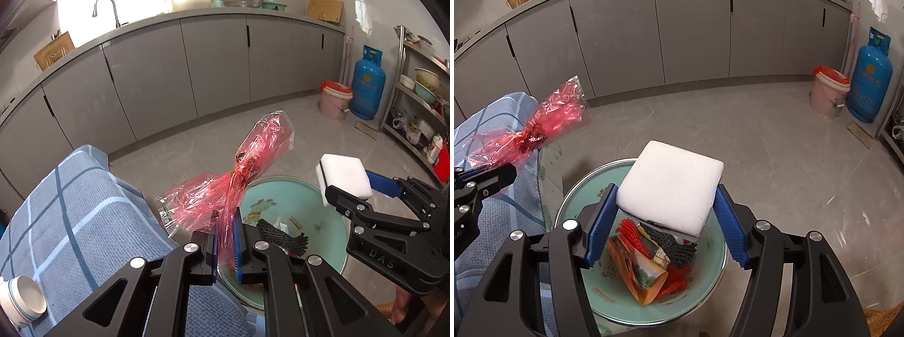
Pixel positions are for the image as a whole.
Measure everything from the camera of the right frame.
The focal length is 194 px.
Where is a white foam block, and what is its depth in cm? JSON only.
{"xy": [671, 190], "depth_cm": 11.2}
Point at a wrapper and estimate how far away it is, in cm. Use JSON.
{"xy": [538, 128], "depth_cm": 12.7}
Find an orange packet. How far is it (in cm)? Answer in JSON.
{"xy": [639, 272], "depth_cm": 23.3}
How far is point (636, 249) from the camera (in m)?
0.281
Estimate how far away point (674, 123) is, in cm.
97.8
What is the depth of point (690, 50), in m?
0.983
